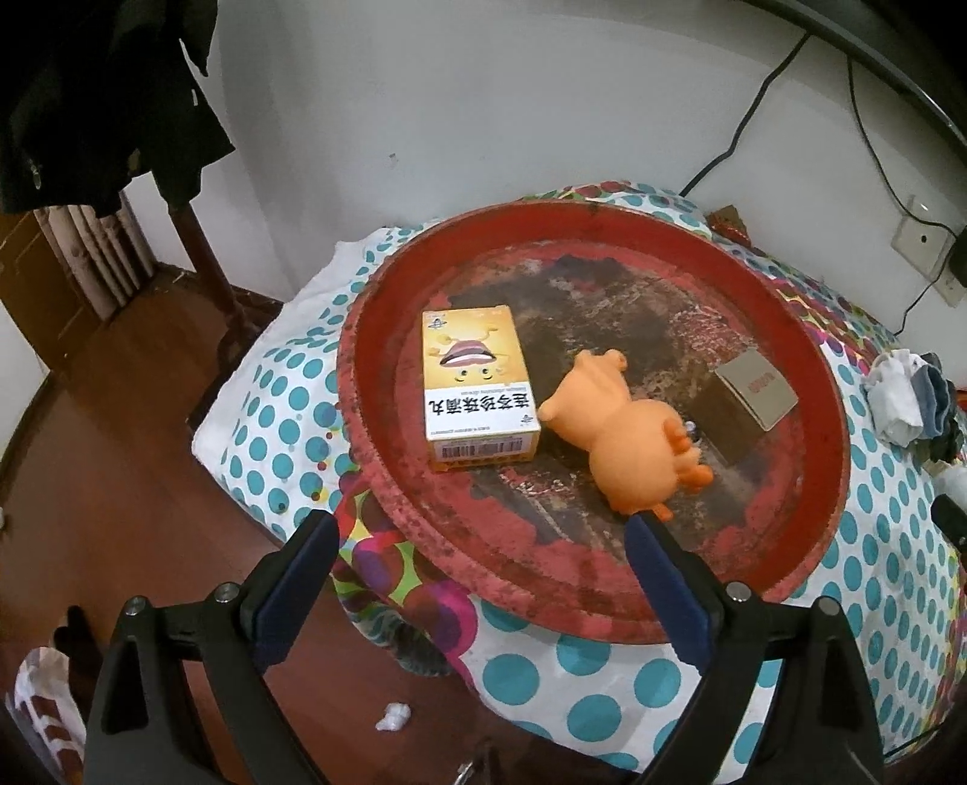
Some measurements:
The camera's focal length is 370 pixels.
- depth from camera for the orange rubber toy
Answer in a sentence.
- The orange rubber toy is at a depth of 5.4 in.
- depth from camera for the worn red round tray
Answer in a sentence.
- The worn red round tray is at a depth of 11.1 in.
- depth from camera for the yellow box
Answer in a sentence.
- The yellow box is at a depth of 6.8 in.
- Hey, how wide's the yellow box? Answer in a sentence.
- In reality, the yellow box is 2.0 in wide.
